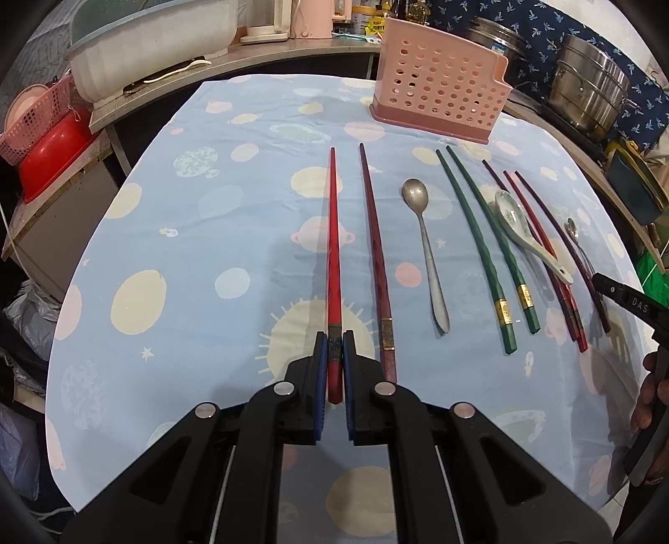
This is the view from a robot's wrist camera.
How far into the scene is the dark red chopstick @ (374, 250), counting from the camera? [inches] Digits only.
7.1

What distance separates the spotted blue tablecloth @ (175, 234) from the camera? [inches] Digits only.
7.0

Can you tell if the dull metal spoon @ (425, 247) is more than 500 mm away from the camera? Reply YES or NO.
NO.

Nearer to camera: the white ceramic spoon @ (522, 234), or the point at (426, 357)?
point at (426, 357)

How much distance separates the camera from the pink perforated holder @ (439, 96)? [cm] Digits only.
25.1

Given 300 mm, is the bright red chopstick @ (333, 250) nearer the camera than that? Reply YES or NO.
YES.

